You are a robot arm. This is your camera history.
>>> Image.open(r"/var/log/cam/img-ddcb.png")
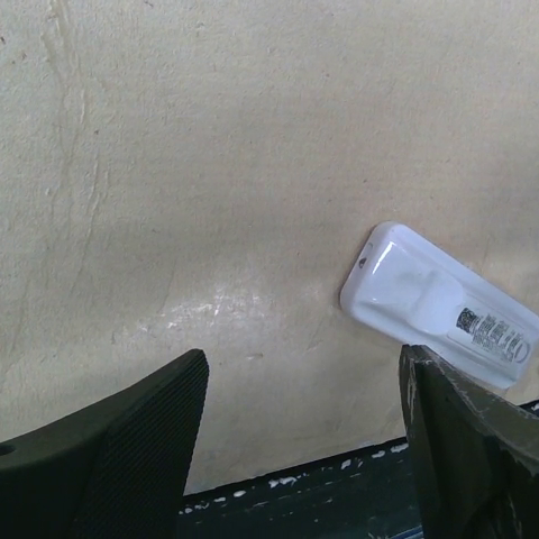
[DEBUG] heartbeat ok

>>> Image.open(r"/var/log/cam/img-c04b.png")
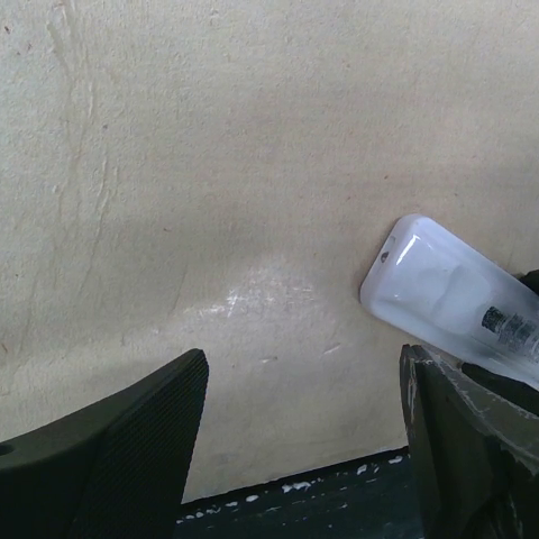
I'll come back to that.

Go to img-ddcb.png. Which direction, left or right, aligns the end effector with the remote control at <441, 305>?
right
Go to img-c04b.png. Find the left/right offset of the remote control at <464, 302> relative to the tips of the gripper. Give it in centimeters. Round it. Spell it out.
right: seven centimetres
